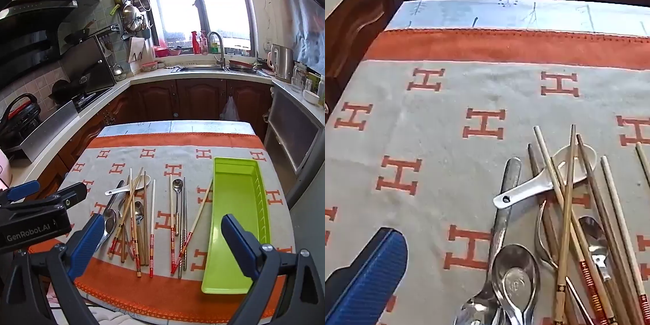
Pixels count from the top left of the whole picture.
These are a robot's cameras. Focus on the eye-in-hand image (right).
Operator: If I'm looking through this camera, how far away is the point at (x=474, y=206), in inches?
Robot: roughly 13.5 in
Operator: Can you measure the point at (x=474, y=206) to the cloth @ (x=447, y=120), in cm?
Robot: roughly 11.9 cm
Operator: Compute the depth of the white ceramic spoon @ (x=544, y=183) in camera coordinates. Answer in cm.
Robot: roughly 33.6 cm
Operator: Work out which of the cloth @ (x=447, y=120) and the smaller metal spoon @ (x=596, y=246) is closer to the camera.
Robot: the smaller metal spoon
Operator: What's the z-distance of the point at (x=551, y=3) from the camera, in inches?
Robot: roughly 21.5 in
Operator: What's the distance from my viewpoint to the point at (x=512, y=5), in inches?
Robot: roughly 21.8 in
